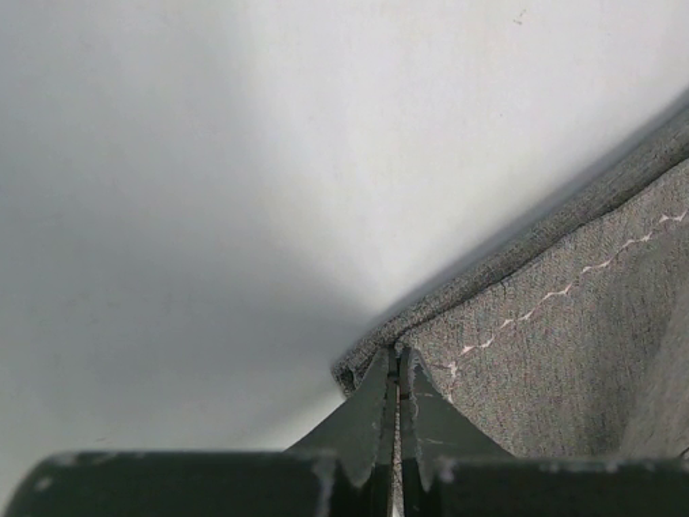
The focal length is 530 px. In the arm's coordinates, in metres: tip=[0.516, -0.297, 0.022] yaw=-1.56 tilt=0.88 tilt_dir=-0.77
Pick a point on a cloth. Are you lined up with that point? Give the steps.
Cloth: pixel (617, 335)
Going straight down, the gripper lands at: (383, 346)
Gap right in the image ~ 0.124 m
Gap up in the image ~ -0.028 m, ignoring height (the point only appears above the landing spot because of the viewpoint)
Image right, in the arm's axes = (cos(yaw), sin(yaw)) = (cos(-1.56), sin(-1.56)) = (0.011, -1.000)
Image up, in the arm's axes = (-sin(yaw), cos(yaw)) = (1.000, 0.011)
Move = gap right * image right + gap up * image up = 0.124 * (0.011, -1.000) + (-0.028) * (1.000, 0.011) = (-0.027, -0.124) m
New position = tip + move = (0.516, -0.297) + (-0.027, -0.124) = (0.489, -0.421) m
Distance to move = sqrt((-0.027)**2 + (-0.124)**2) = 0.127 m
Lined up (within 0.02 m)? 0.127 >= 0.02, so no
